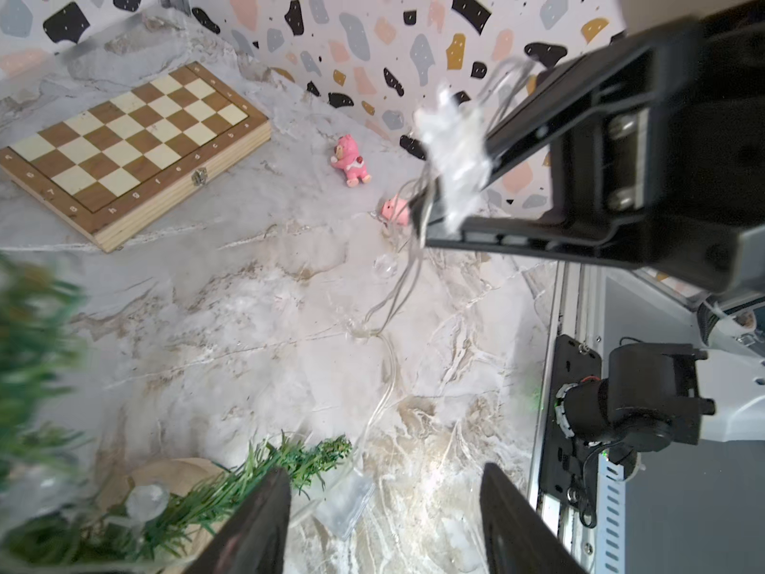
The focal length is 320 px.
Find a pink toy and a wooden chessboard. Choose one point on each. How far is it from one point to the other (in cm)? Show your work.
Pink toy: pixel (345, 160), depth: about 44.3 cm
Wooden chessboard: pixel (113, 166), depth: about 32.9 cm
Offset in the image plane: about 22.9 cm
Depth offset = 44.3 - 32.9 = 11.4 cm
Distance = sqrt(offset in the image plane^2 + depth offset^2) = sqrt(22.9^2 + 11.4^2) = 25.6 cm
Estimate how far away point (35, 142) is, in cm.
31.5
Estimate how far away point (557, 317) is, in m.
0.470
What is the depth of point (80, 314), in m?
0.294
